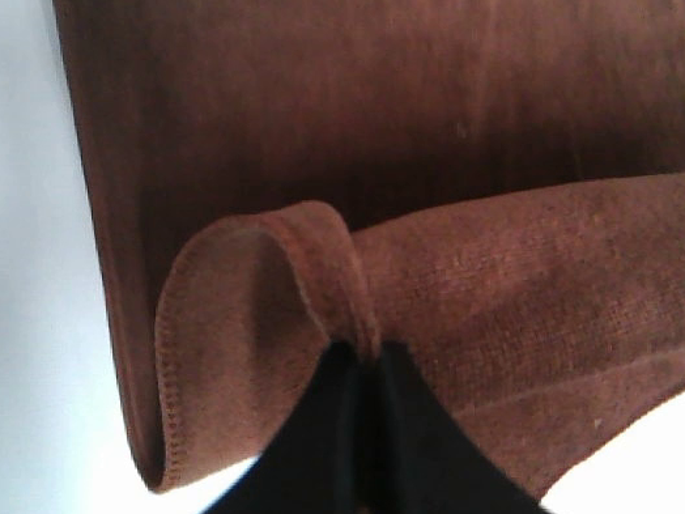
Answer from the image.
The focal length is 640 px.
Measured point to point, the towel at 469,106 and the point at 0,304 are 170 millimetres apart.
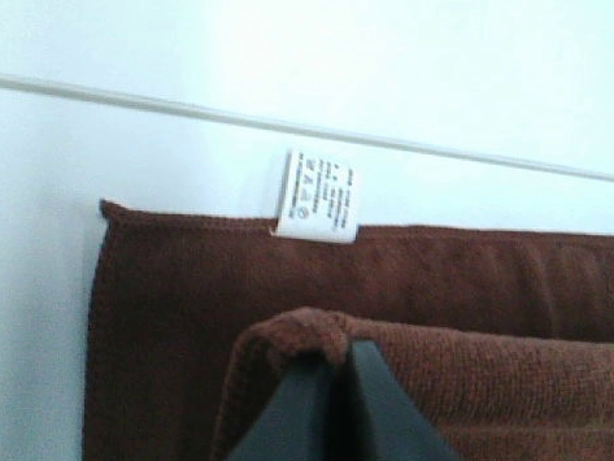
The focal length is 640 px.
Measured point to point, the point at 540,112 and the point at 100,113 are 189 millimetres apart.
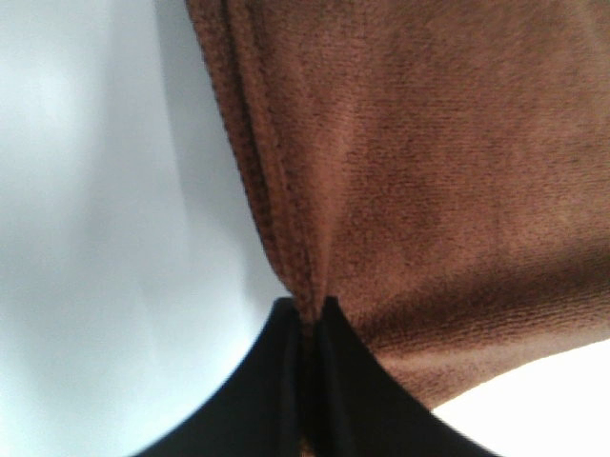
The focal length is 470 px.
Measured point to point, the fuzzy cloth at 429,171 and the point at 334,36 are 50 millimetres apart.
